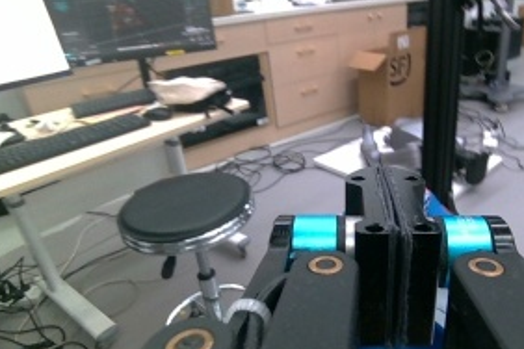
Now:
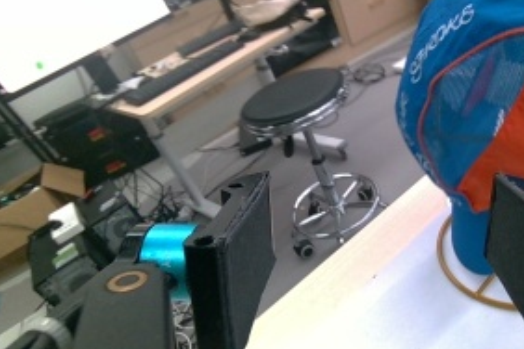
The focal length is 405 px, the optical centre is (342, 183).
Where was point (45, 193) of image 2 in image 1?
out of view
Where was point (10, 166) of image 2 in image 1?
out of view
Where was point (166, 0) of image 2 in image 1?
[68, 54]
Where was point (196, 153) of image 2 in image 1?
[72, 218]
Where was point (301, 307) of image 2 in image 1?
out of view
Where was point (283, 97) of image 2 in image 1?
[178, 203]
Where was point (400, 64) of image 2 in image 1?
[320, 158]
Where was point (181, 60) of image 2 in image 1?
[71, 122]
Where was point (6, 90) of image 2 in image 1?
out of view
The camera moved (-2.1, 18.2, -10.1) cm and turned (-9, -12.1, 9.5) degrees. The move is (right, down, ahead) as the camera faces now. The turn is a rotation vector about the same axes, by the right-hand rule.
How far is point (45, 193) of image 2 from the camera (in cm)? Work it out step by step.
Match in image 1: out of view, so can't triangulate
Depth by eye ~ 193.1 cm
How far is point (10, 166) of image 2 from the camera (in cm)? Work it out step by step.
Match in image 1: out of view, so can't triangulate
Depth by eye ~ 234.9 cm
